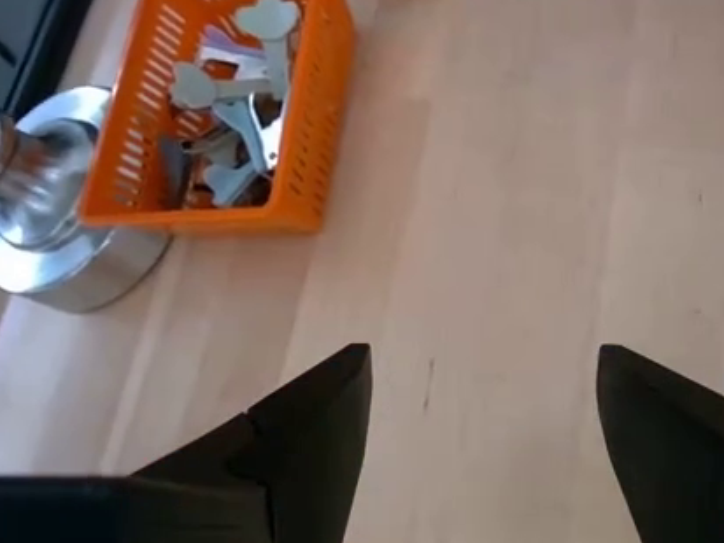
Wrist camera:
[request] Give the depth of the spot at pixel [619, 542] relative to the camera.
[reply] About 0.199 metres.
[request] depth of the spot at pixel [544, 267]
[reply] About 0.240 metres.
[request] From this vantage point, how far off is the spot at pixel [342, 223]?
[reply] About 0.292 metres.
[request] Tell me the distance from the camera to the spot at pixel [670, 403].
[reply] About 0.075 metres.
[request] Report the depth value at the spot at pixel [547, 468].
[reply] About 0.217 metres.
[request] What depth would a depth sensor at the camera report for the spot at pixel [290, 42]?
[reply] About 0.295 metres.
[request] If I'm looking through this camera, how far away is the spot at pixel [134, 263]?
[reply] About 0.328 metres.
